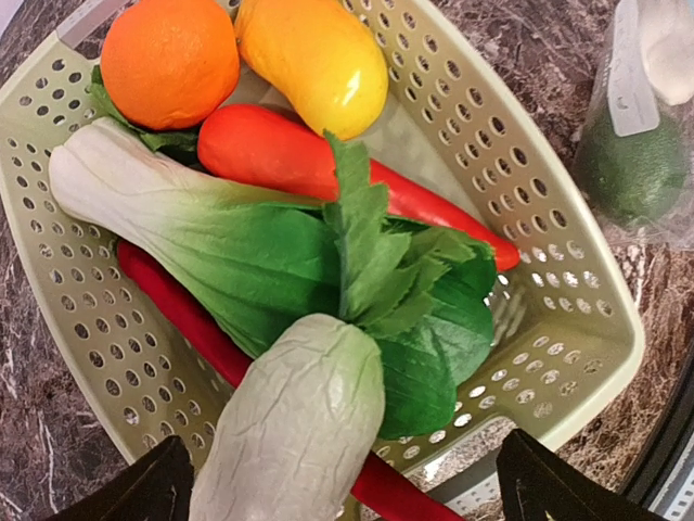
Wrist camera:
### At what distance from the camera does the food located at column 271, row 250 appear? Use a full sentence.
Relative to the camera, the food located at column 271, row 250 sits at a depth of 132 mm.

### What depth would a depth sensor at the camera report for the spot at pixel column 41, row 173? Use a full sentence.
The depth of the spot at pixel column 41, row 173 is 162 mm.

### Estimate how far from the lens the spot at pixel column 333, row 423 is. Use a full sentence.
The spot at pixel column 333, row 423 has a depth from the camera of 98 mm.

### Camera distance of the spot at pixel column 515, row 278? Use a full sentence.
The camera is separated from the spot at pixel column 515, row 278 by 196 mm.

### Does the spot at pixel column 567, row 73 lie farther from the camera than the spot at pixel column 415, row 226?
yes

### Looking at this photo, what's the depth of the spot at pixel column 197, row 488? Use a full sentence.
Measured from the camera, the spot at pixel column 197, row 488 is 101 mm away.

